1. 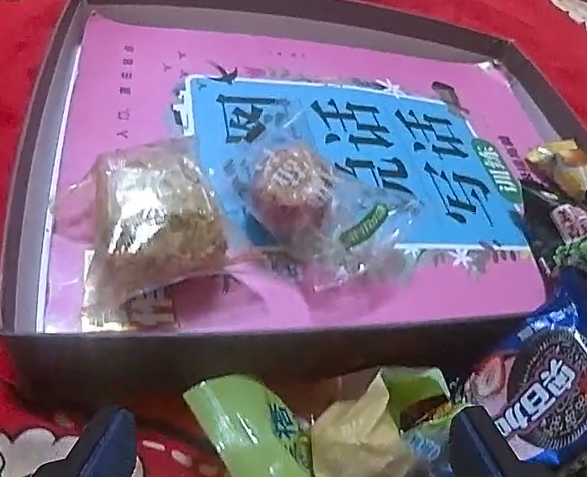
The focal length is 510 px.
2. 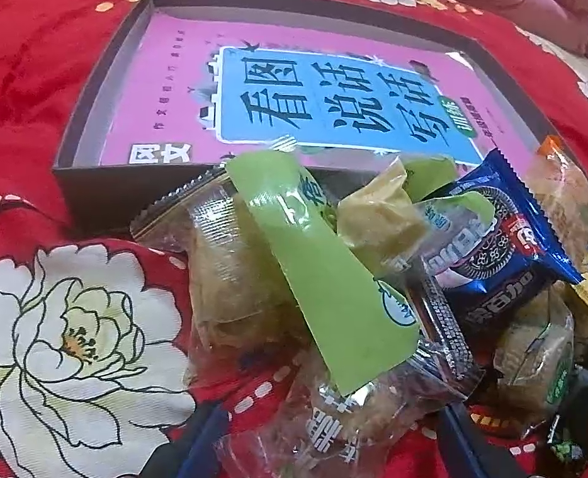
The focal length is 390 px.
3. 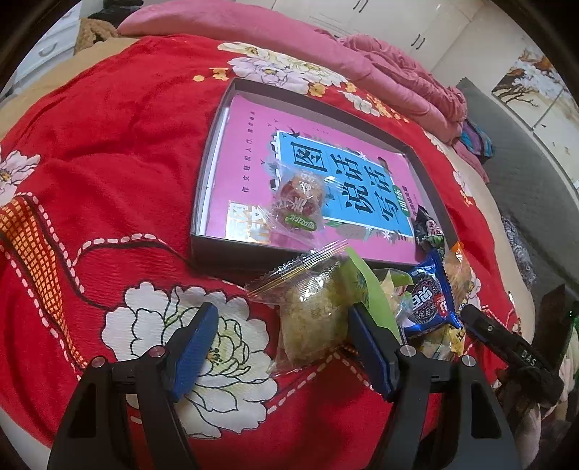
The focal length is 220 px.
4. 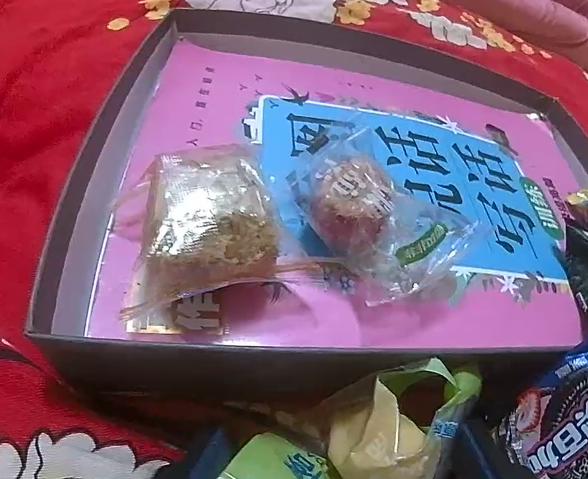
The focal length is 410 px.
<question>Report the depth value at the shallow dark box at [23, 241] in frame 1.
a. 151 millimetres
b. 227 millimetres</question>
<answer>a</answer>
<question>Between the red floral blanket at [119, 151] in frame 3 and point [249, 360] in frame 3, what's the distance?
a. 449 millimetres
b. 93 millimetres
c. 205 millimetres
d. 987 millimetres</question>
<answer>c</answer>
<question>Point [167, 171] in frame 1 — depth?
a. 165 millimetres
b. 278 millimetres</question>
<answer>a</answer>
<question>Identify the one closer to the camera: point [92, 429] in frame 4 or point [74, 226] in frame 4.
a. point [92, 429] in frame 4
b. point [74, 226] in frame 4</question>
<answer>a</answer>
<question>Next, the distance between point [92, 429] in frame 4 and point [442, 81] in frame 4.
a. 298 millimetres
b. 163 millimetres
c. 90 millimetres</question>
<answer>a</answer>
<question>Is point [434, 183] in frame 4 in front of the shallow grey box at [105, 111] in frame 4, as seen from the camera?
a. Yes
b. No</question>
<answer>b</answer>
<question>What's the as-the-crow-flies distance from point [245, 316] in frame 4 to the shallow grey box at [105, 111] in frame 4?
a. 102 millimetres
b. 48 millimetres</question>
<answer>a</answer>
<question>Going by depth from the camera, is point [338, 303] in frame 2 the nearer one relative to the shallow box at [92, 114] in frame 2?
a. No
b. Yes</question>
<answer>b</answer>
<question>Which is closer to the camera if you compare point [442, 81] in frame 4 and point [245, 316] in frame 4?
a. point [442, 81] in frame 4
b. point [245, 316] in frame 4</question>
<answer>b</answer>
